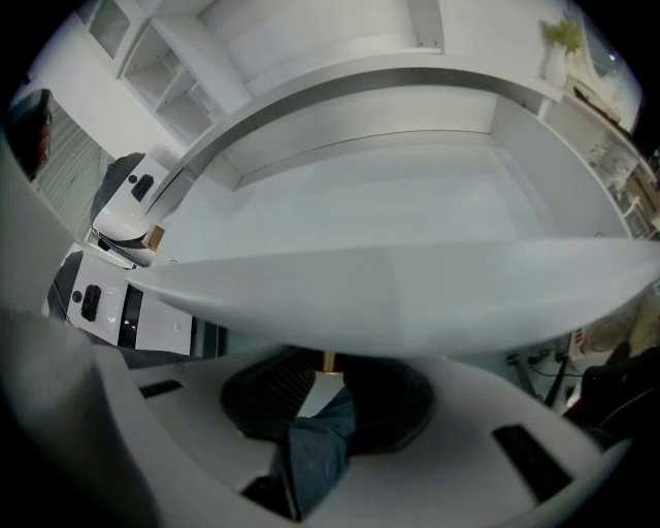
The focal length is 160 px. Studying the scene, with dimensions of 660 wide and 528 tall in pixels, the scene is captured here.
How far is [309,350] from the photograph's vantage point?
98 millimetres

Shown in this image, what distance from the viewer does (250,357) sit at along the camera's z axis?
66 millimetres

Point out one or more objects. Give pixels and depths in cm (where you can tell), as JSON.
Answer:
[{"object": "small brass knob", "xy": [328, 360], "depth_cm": 9.6}, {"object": "drawer", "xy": [392, 197]}]

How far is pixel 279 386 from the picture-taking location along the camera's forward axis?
0.064 m

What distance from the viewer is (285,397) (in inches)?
2.57

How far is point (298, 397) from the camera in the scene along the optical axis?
75 millimetres

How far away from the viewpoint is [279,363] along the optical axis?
67mm

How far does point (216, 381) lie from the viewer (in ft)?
0.141
